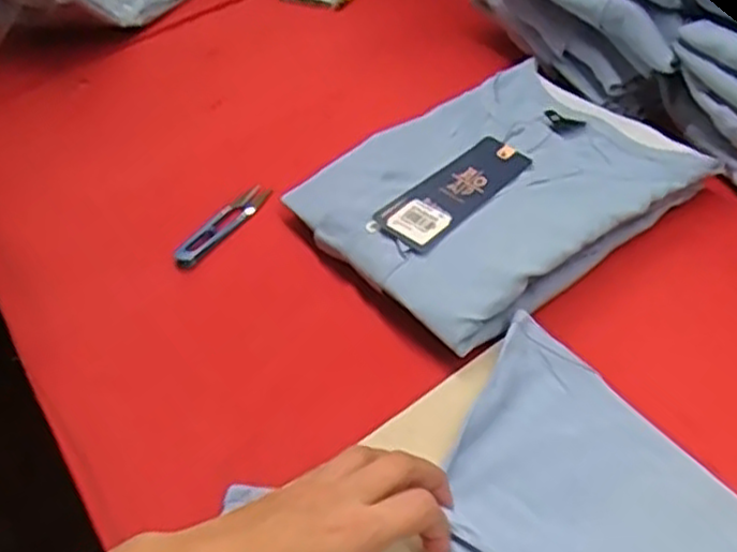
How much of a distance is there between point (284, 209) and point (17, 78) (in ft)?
1.234

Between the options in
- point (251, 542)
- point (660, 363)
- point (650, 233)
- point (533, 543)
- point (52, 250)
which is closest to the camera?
point (251, 542)

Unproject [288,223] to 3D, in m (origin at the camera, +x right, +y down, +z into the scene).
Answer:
(-0.063, -0.041, 0.613)

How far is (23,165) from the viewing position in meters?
0.739

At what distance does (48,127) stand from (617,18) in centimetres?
56.2

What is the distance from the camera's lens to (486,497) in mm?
425

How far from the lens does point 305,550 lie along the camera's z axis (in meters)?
0.352

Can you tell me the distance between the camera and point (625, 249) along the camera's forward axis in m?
0.553

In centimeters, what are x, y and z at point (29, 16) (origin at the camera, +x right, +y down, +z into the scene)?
(-33.9, -25.9, 77.9)

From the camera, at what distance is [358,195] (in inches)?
22.69

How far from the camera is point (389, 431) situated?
1.566 feet

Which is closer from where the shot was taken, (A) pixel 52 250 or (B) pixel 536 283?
(B) pixel 536 283

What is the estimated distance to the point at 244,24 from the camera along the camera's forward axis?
33.81 inches

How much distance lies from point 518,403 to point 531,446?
0.028 meters

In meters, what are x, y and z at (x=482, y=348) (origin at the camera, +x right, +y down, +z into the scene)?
(0.073, 0.047, 0.498)

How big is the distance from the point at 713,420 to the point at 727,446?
0.67 inches

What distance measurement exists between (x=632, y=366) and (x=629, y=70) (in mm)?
257

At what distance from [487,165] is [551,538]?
0.276 meters

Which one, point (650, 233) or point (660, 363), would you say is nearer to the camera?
point (660, 363)

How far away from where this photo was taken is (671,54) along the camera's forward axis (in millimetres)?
566

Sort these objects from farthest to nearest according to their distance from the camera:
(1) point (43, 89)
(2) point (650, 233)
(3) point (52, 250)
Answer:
(1) point (43, 89), (3) point (52, 250), (2) point (650, 233)

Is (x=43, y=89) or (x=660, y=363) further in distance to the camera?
(x=43, y=89)

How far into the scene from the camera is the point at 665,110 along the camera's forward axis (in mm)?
633
